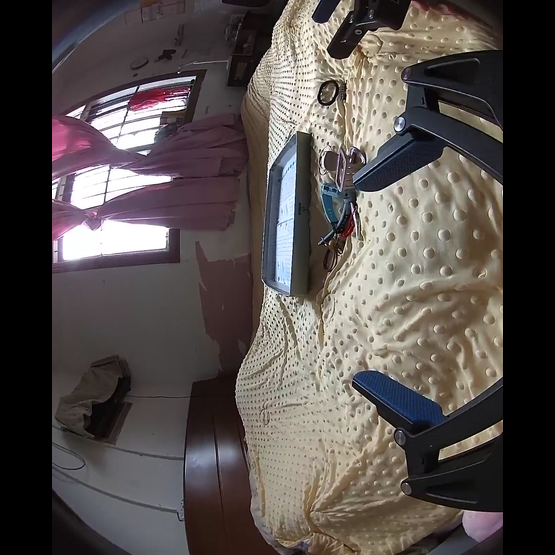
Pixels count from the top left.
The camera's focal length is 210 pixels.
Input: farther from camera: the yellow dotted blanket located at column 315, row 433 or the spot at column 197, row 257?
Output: The spot at column 197, row 257.
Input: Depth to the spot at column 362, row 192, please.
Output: 9.6in.
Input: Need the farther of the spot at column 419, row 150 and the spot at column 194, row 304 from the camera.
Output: The spot at column 194, row 304.
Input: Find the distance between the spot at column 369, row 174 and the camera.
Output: 3.6in.
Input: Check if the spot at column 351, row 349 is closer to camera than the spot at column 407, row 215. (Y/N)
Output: N.
